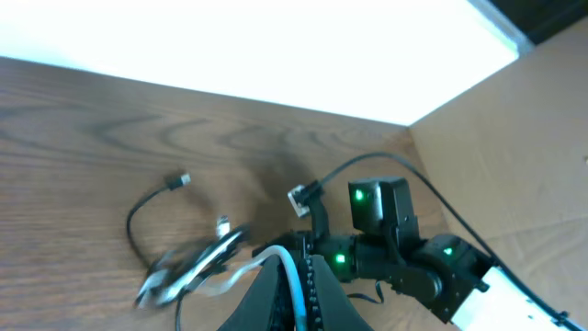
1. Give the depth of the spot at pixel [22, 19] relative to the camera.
35.5 centimetres
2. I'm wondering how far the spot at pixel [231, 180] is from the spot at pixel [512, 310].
41.3 centimetres
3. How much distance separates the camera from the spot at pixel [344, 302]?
6.4 centimetres
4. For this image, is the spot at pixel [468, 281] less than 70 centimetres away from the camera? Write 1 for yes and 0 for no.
1
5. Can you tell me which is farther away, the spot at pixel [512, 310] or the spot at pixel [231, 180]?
the spot at pixel [231, 180]
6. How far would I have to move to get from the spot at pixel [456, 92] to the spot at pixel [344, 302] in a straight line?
95.8 centimetres
